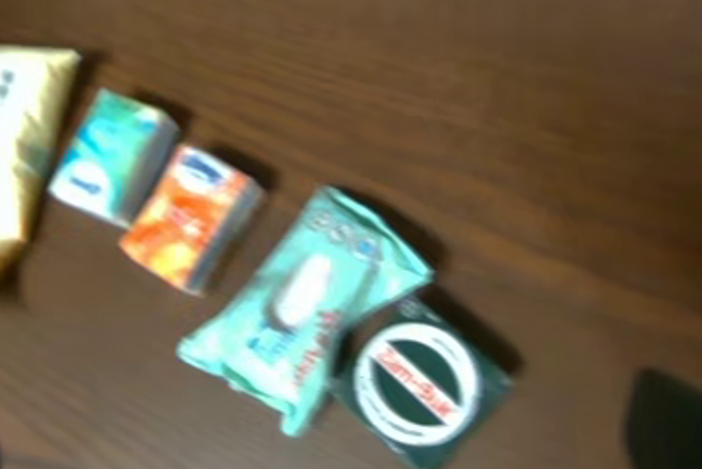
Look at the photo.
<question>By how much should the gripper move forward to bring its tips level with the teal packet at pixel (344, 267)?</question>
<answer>Around 20.3 centimetres forward.</answer>
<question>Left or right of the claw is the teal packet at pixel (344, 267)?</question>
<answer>Easy: right.</answer>
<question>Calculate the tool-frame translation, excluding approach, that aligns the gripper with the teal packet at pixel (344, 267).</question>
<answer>Move 2.4 centimetres right and 8.4 centimetres down.</answer>
